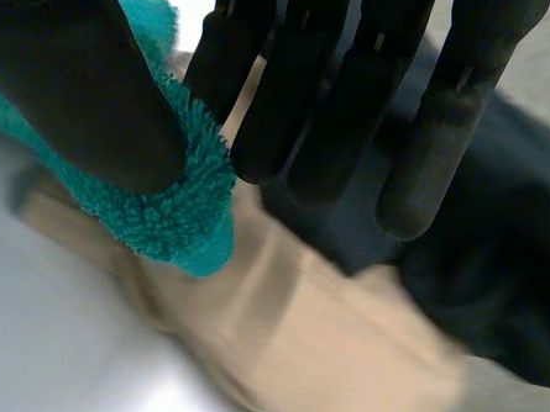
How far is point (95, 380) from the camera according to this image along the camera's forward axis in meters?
0.284

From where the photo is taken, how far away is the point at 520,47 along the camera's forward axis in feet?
1.956

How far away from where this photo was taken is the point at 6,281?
27.5cm

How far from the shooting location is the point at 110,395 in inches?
11.29

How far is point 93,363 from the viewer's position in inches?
11.30

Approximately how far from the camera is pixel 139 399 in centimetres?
29.4

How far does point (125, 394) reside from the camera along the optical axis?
11.46 inches
